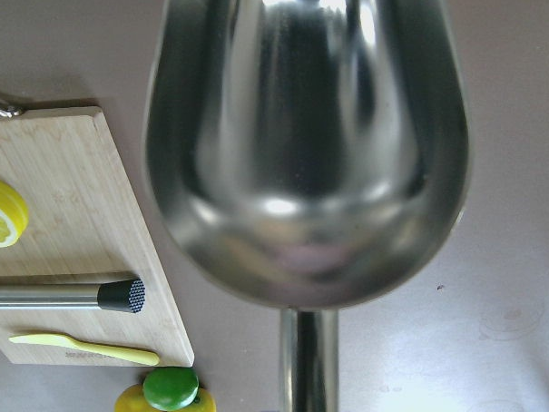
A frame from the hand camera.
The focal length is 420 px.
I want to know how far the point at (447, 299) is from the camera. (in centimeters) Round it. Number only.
42
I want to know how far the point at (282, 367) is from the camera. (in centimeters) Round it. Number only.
10
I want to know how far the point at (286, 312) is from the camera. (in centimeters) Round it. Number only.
10
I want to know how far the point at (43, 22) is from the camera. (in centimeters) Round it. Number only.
28
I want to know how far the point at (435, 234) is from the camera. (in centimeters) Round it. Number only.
19
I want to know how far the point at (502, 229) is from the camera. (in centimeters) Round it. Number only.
36
